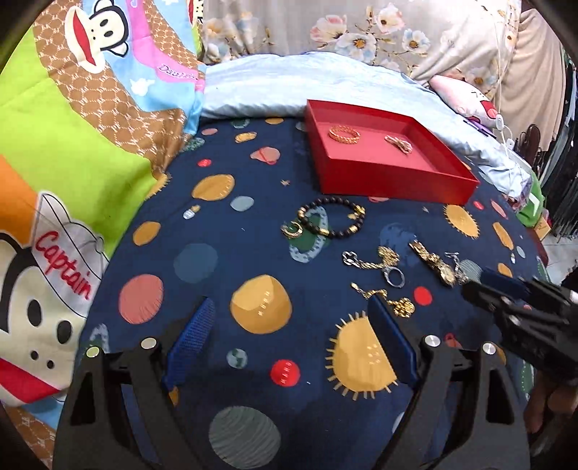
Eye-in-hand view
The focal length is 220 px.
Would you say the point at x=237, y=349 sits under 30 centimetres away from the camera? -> yes
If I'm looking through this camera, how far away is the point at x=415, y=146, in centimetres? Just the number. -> 38.3
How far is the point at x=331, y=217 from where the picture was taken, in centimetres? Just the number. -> 22.8
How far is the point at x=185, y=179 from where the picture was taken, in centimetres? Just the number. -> 26.6
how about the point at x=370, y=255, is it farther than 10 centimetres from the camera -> yes
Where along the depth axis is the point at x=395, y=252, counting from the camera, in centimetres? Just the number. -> 20.4
